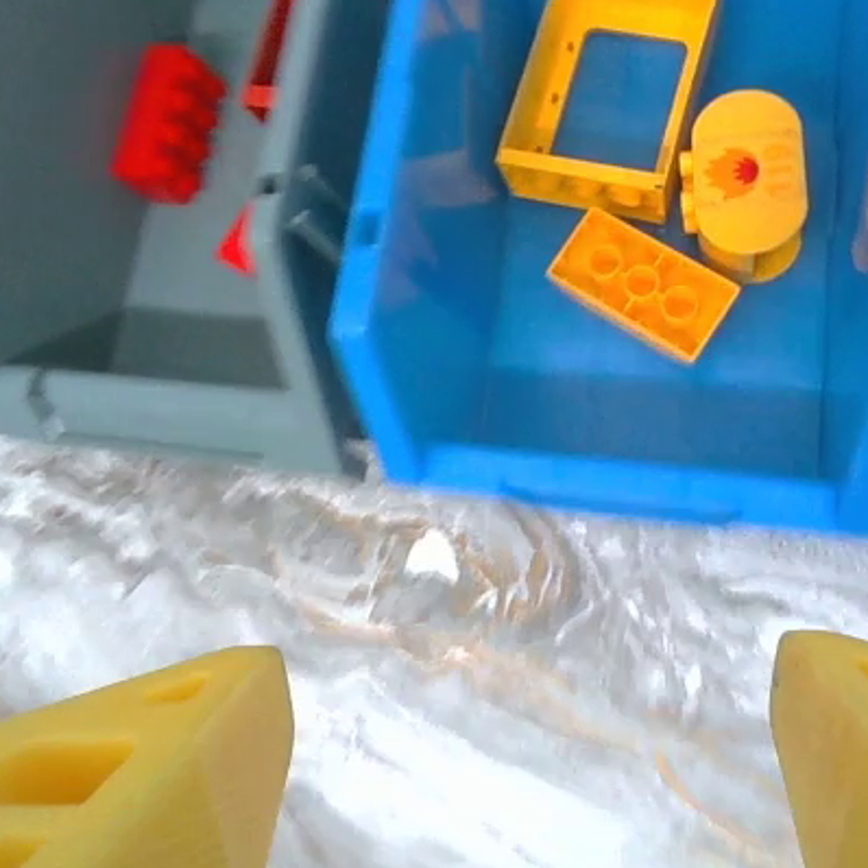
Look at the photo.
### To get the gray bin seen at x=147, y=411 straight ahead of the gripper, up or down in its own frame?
down

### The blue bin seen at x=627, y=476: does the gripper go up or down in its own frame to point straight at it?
down

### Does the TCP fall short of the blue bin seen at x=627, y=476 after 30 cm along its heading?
no

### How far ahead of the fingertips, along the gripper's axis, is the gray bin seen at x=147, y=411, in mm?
198 mm

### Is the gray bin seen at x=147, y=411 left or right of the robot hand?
left

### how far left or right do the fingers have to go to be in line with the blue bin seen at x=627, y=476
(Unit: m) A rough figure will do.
right by 0.03 m

